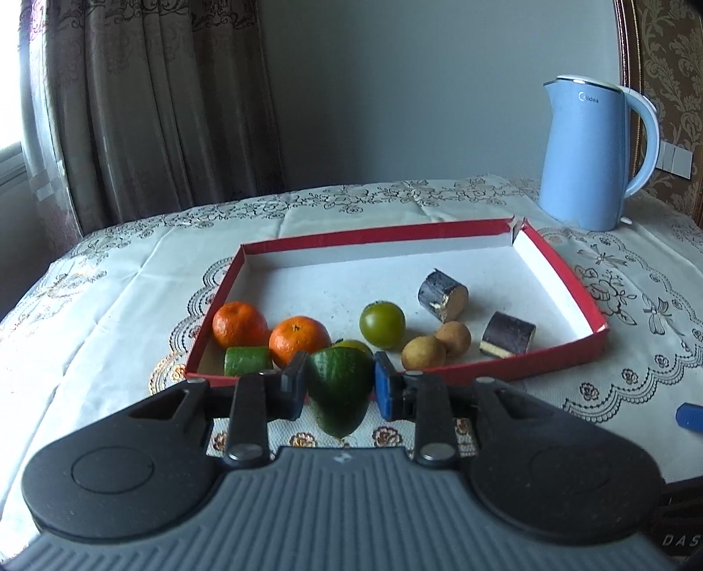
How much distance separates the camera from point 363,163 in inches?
45.72

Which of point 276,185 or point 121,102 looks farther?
point 276,185

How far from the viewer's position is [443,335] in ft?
0.74

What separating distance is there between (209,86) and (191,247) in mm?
807

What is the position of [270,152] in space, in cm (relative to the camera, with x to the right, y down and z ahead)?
(-29.1, -50.8, 122.7)

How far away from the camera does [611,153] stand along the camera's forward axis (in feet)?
1.08

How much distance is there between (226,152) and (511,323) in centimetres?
110.3

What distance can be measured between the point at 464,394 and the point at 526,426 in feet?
0.09

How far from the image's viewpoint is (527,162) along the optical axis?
94.6 centimetres

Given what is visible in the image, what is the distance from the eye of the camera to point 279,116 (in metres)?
1.16

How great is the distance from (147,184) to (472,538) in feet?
2.96

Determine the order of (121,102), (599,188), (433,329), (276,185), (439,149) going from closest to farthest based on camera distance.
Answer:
(433,329) < (599,188) < (121,102) < (439,149) < (276,185)

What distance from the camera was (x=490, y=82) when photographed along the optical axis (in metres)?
0.84

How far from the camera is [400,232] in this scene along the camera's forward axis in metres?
0.34

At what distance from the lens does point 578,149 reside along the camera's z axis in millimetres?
359

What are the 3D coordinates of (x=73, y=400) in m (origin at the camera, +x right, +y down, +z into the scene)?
(-0.245, 0.110, 0.207)

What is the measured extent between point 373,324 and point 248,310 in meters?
0.10

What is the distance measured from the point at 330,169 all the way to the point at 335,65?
1.333 feet

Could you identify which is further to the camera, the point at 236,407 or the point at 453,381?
the point at 453,381

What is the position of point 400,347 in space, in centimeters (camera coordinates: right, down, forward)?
(4.4, 5.3, 24.7)

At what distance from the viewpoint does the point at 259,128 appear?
115.4 cm

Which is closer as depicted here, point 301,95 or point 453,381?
point 453,381

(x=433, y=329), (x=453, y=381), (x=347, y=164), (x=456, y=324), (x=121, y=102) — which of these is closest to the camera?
(x=453, y=381)
